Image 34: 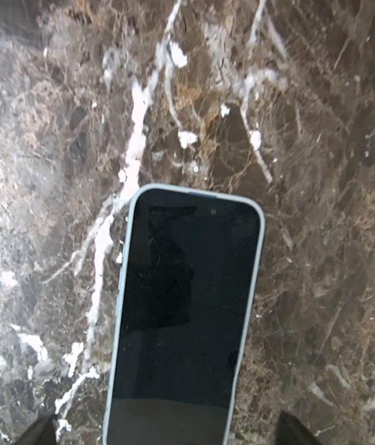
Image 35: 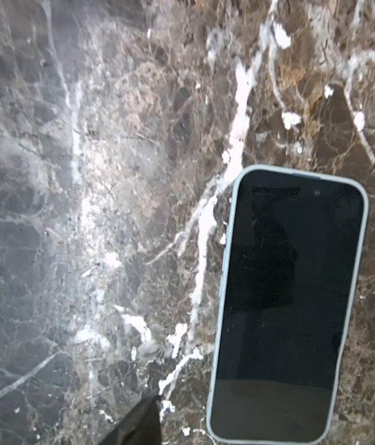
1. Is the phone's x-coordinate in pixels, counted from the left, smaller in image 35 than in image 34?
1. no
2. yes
1
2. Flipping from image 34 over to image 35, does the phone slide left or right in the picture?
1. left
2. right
2
